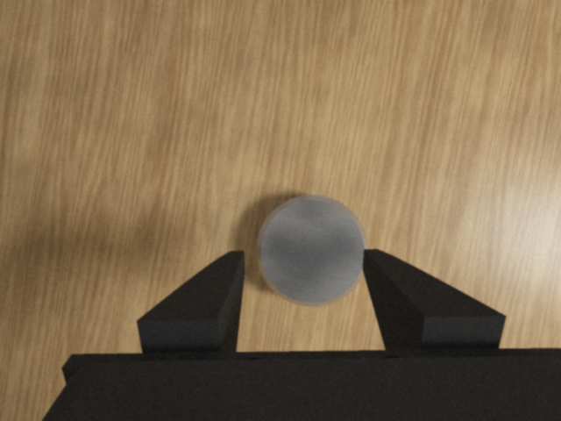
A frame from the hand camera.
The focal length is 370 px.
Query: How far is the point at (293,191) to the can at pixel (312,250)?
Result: around 59 millimetres
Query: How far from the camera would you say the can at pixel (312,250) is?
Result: around 279 millimetres
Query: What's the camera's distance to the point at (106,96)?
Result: around 326 millimetres
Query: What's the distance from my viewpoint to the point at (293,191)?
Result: around 314 millimetres
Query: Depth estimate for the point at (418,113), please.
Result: around 306 millimetres
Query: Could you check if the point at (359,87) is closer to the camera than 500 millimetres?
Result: yep
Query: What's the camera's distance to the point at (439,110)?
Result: around 305 millimetres
